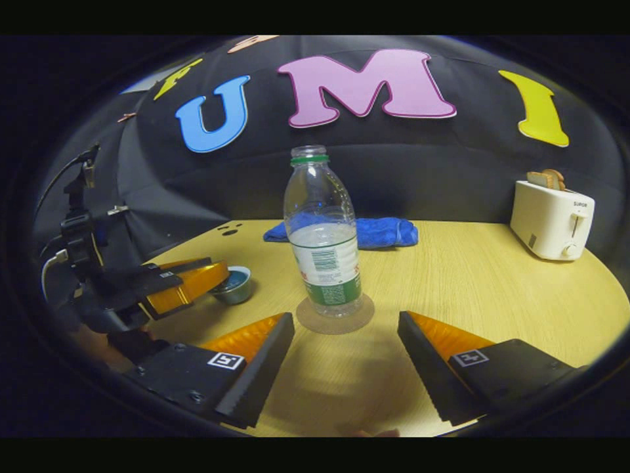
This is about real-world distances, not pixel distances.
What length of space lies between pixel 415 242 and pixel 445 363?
36.3cm

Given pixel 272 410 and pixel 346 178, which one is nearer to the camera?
pixel 272 410

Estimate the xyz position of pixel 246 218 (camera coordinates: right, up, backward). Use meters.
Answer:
(-0.242, 0.076, -0.738)

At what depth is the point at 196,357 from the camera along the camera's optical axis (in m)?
0.07

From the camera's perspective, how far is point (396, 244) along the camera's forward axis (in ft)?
1.30

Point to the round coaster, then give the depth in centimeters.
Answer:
(335, 320), 22.2 centimeters

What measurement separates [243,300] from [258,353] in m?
0.23

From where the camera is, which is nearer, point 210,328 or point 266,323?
point 266,323

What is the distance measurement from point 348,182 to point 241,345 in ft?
1.76

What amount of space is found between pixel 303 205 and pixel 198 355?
0.464ft

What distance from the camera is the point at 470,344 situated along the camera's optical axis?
7.6 cm

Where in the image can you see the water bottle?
(323,236)

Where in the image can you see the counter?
(480, 289)

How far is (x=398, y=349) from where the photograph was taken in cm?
17.1

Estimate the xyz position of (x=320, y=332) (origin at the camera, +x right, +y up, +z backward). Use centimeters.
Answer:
(0.4, -11.5, -21.1)

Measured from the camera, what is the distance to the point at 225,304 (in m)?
0.29

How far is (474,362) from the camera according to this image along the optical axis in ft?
0.18

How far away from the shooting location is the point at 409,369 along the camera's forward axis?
14.4 cm

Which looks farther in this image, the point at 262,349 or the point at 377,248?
the point at 377,248

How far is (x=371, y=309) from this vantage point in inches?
9.35

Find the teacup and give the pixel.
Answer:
(235, 284)
